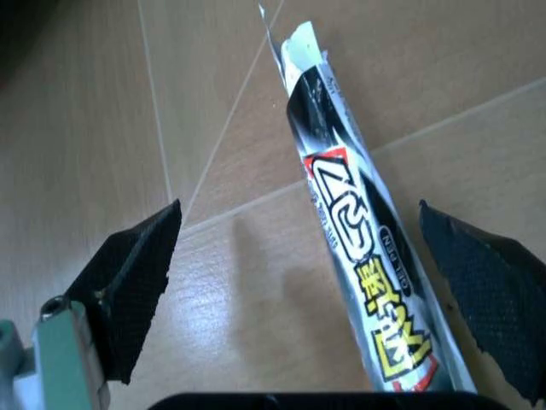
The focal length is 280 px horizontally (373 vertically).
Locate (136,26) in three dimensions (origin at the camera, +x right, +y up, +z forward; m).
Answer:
(-0.096, 0.100, 0.199)

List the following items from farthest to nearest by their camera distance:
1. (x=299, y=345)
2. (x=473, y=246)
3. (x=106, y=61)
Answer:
(x=106, y=61), (x=299, y=345), (x=473, y=246)

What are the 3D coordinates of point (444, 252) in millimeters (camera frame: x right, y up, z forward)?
(66, -12, 102)

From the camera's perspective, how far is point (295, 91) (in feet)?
0.466

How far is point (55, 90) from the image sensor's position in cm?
19.5

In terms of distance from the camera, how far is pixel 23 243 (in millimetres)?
182

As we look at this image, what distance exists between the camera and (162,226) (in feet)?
0.330

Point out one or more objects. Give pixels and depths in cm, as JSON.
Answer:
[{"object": "tube", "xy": [363, 247], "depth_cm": 12.7}]

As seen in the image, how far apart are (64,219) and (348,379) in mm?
193

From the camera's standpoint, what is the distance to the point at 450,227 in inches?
3.85

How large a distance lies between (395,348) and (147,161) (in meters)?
0.165

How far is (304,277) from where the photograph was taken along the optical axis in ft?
0.540

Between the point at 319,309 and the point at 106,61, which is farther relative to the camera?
the point at 106,61

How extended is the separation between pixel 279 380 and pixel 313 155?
9.6 cm

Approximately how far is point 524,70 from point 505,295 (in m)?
0.162

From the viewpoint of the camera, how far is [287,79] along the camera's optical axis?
14.8 cm

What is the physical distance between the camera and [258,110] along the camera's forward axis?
0.182 meters

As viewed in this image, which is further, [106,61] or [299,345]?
[106,61]
